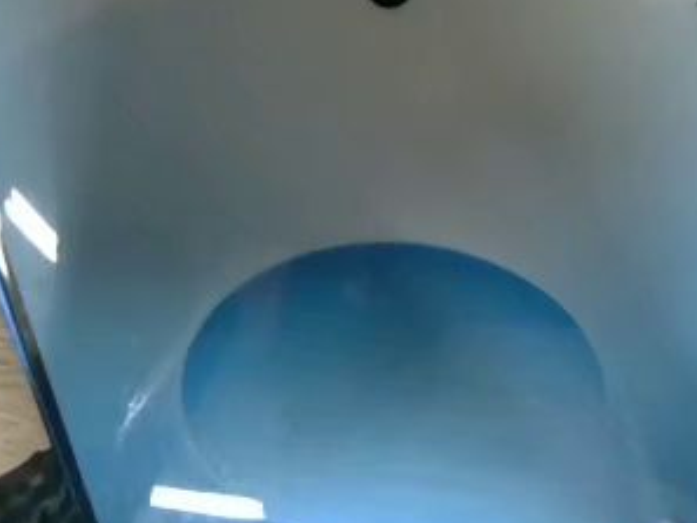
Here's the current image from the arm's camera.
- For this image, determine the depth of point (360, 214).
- about 6.7cm
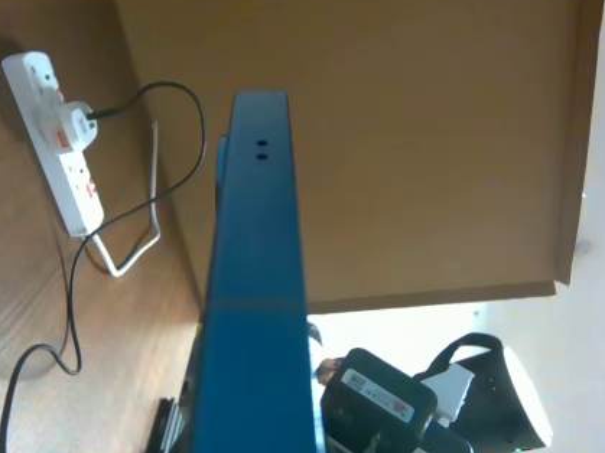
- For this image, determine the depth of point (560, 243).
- about 97.8cm
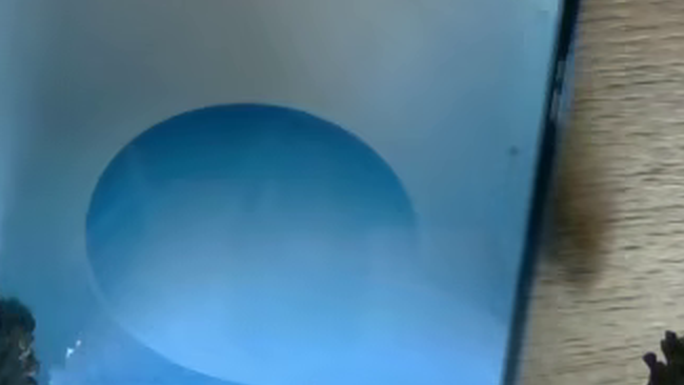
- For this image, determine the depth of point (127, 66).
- about 7.7cm
